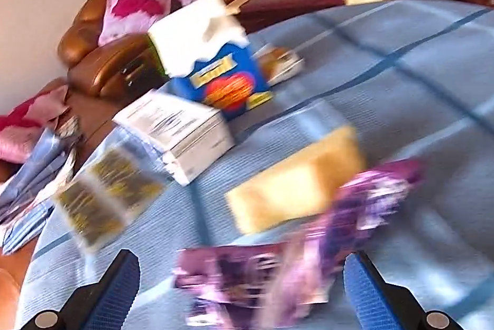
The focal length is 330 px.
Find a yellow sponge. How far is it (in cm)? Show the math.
Location: (300, 186)
Opposite edges: (236, 223), (360, 153)
Apparent span = sqrt((360 - 236)**2 + (223 - 153)**2) = 142 px
True span ~ 8.6 cm
Distance = focal length * true span / apparent span = 330 * 8.6 / 142 = 20.0 cm
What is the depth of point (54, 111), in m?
1.547
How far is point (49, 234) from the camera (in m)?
0.300
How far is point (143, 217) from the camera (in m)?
0.263
